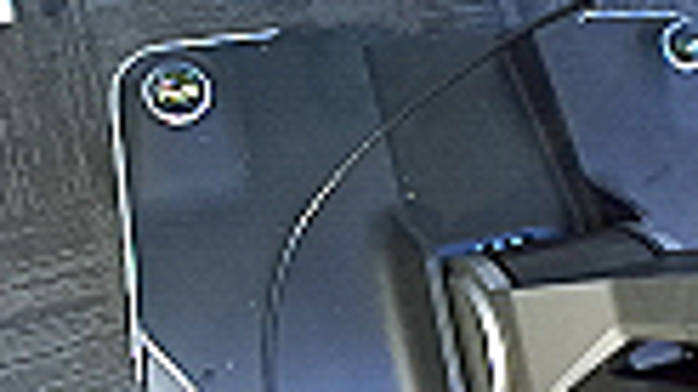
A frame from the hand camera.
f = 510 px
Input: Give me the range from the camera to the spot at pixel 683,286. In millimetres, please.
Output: Approximately 225 mm.
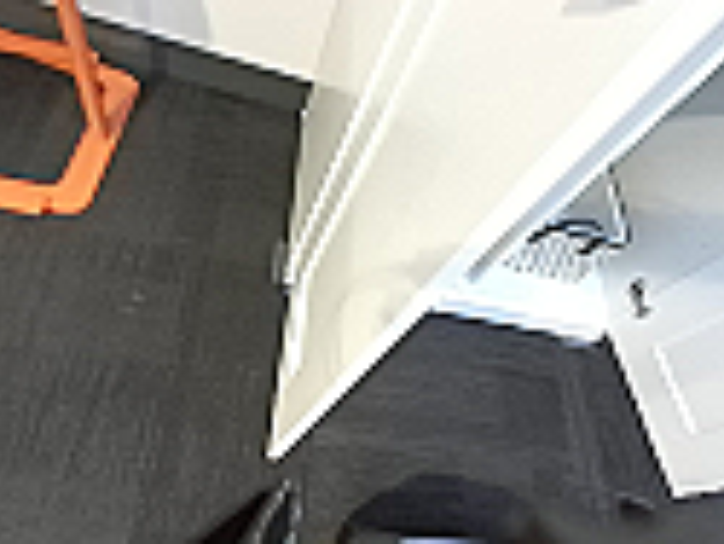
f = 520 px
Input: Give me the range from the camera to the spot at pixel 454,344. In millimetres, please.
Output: Approximately 1188 mm.
